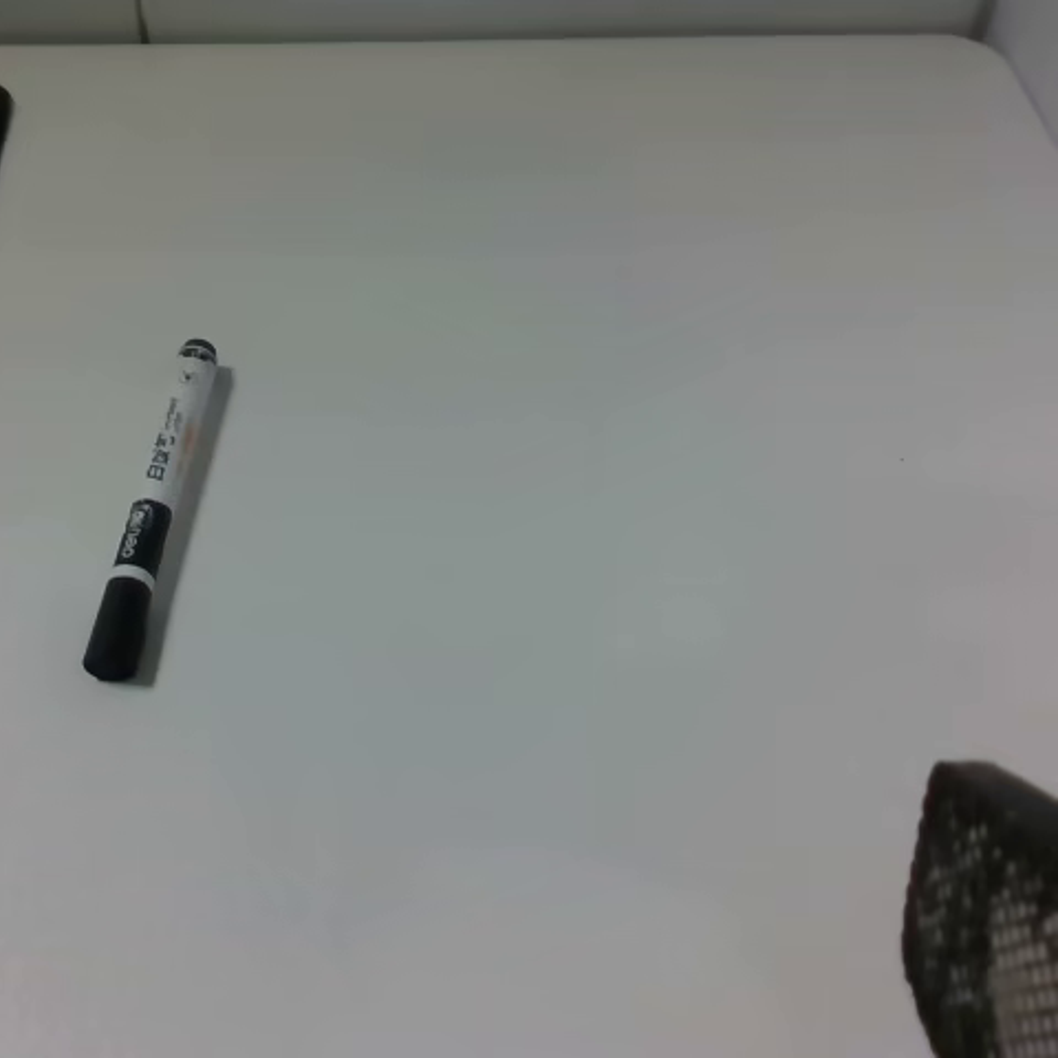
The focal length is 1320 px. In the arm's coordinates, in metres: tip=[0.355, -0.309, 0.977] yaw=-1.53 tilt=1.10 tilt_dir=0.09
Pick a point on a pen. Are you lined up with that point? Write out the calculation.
Pen: at (150, 508)
Where the gripper would land if lowered vertically: below the picture
Gap right in the picture ≈ -0.088 m
Gap up in the picture ≈ 0.241 m
Picture right, in the arm's axes = (cos(yaw), sin(yaw)) = (cos(-1.53), sin(-1.53)) = (0.041, -0.999)
Picture up, in the arm's axes = (-sin(yaw), cos(yaw)) = (0.999, 0.041)
Move = gap right × picture right + gap up × picture up = -0.088 × (0.041, -0.999) + 0.241 × (0.999, 0.041) = (0.237, 0.098) m
New position = tip + move = (0.355, -0.309) + (0.237, 0.098) = (0.592, -0.211) m
Length of the move = √(0.237² + 0.098²) = 0.256 m
Lined up (within 0.02 m)? 0.256 ≥ 0.02, so no
